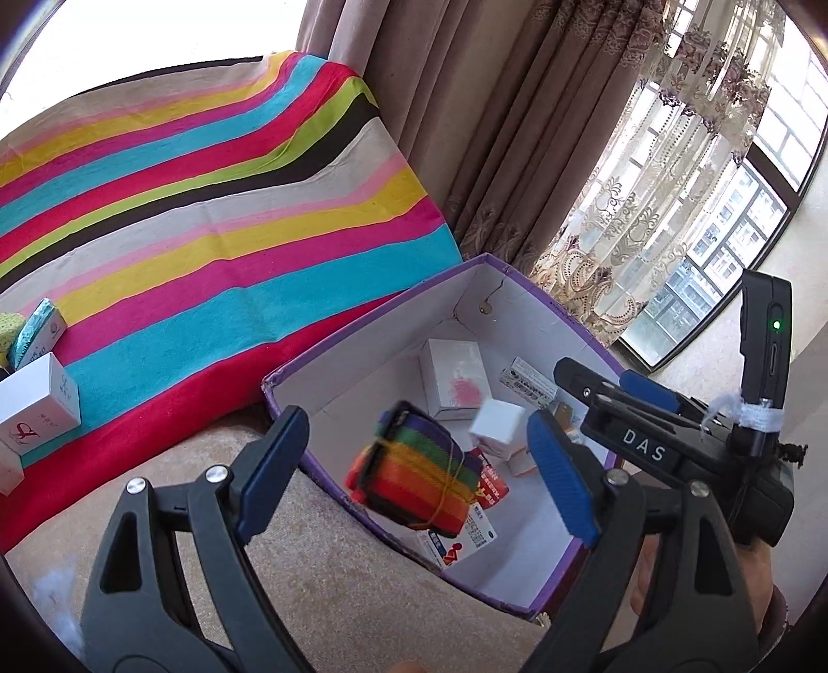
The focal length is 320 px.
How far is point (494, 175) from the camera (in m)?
0.84
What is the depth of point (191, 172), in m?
0.32
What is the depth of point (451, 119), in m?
0.69
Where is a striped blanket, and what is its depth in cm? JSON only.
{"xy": [205, 218], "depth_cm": 27.5}
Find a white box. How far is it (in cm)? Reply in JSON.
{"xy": [455, 382], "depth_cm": 33.3}
